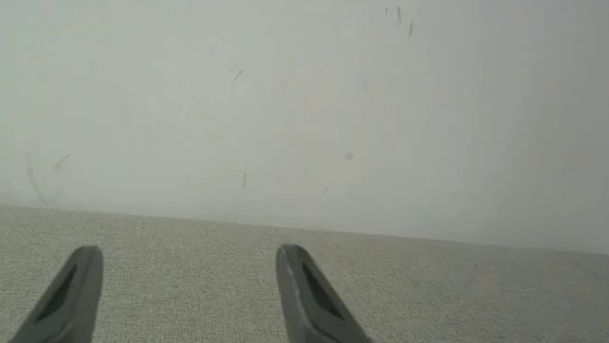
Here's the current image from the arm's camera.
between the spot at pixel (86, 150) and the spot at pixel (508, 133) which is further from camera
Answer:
the spot at pixel (508, 133)
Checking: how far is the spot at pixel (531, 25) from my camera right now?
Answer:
57.2 cm
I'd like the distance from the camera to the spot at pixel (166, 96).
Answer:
50.6 cm
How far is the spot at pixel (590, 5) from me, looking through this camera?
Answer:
57.8 cm
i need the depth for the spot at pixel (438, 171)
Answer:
63.1 cm
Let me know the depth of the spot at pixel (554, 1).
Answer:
56.5 cm
